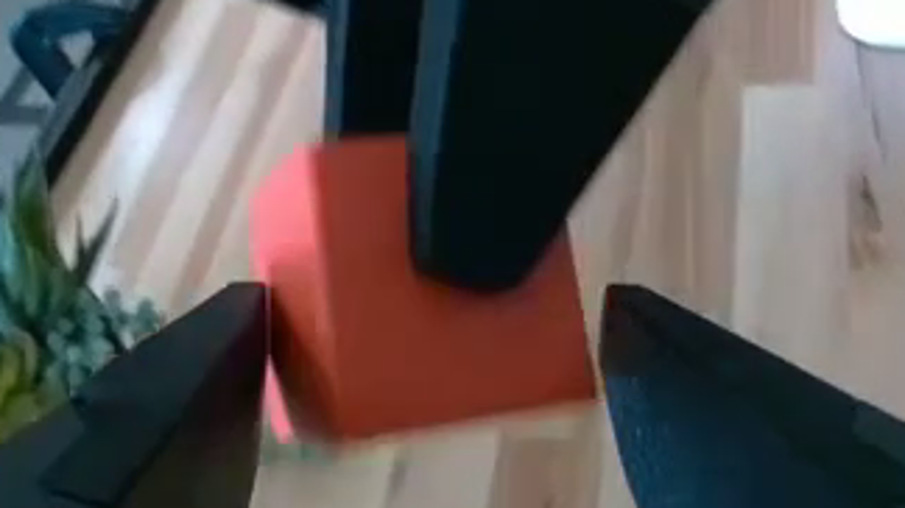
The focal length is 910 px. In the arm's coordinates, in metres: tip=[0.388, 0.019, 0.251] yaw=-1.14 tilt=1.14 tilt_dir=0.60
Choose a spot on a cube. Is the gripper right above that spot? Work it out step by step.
Cube: at (400, 333)
Where the gripper would land: (449, 330)
Offset right in the image ≈ -0.002 m
Offset up in the image ≈ -0.008 m
Image right, in the arm's axes = (cos(yaw), sin(yaw)) = (cos(-1.14), sin(-1.14)) = (0.418, -0.909)
Image up, in the arm's axes = (-sin(yaw), cos(yaw)) = (0.909, 0.418)
Move = offset right × image right + offset up × image up = -0.002 × (0.418, -0.909) + (-0.008) × (0.909, 0.418) = (-0.008, -0.002) m
New position = tip + move = (0.388, 0.019) + (-0.008, -0.002) = (0.380, 0.017) m
Distance to move = √((-0.008)² + (-0.002)²) = 0.008 m
Lined up (within 0.02 m)? 0.008 < 0.02, so yes
